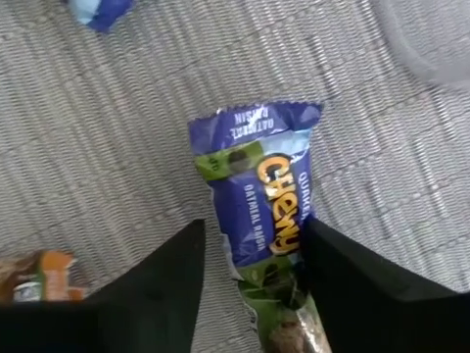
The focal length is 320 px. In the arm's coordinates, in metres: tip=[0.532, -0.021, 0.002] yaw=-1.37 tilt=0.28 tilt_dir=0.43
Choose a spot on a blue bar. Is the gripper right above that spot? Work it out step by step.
Blue bar: at (262, 212)
Going straight down, the gripper lands at: (254, 231)
Error right in the picture ~ 0.001 m
Error up in the picture ~ 0.011 m
Picture right, in the arm's axes = (cos(yaw), sin(yaw)) = (cos(-1.37), sin(-1.37)) = (0.199, -0.980)
Picture up, in the arm's axes = (-sin(yaw), cos(yaw)) = (0.980, 0.199)
Move = error right * picture right + error up * picture up = 0.001 * (0.199, -0.980) + 0.011 * (0.980, 0.199) = (0.011, 0.001) m
Target = tip + move = (0.532, -0.021) + (0.011, 0.001) = (0.543, -0.020) m
Length of the move = sqrt(0.011**2 + 0.001**2) = 0.011 m
Lined up (within 0.02 m)? 0.011 < 0.02, so yes
